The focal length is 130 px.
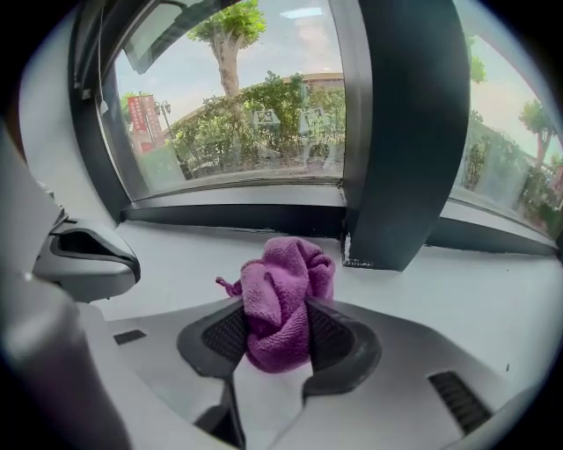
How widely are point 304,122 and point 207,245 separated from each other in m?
0.24

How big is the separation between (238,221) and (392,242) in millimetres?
196

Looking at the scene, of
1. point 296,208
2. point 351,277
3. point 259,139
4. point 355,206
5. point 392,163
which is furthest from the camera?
point 259,139

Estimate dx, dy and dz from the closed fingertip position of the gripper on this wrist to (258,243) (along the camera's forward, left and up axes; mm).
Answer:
(76, 25, 34)

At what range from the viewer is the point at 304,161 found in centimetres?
19.7

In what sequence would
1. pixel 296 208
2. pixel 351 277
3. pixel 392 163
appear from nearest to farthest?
pixel 392 163, pixel 351 277, pixel 296 208

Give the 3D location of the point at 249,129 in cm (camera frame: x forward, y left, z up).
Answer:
(19.0, 5.4, 16.9)

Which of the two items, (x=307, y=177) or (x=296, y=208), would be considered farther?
(x=307, y=177)

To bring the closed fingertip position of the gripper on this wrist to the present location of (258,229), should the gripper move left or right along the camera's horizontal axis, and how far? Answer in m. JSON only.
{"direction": "left", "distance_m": 0.028}

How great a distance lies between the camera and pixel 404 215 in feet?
0.25

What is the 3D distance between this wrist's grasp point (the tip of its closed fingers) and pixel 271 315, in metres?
0.04

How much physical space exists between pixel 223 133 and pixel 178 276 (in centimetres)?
25.7

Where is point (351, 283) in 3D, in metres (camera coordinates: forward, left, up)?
(0.120, -0.071, -0.055)

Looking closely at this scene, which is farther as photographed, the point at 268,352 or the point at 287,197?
the point at 287,197

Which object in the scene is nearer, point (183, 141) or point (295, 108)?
point (295, 108)

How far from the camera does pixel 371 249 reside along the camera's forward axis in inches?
4.10

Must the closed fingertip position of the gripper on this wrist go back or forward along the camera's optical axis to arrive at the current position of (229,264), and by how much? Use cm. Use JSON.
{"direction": "forward", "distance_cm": 5.5}

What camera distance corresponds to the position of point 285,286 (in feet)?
0.28

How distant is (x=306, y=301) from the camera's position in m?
0.08

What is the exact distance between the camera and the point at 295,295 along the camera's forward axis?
84 mm

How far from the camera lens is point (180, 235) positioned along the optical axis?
22.8cm

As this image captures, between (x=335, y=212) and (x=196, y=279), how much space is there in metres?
0.19

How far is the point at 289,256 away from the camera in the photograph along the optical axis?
0.10 metres

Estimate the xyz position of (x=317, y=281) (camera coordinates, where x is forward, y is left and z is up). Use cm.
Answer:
(9.9, -2.8, -4.2)

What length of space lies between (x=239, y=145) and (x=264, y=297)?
24.9 centimetres

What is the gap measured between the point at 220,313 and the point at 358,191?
0.405 ft

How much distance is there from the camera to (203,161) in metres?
0.26
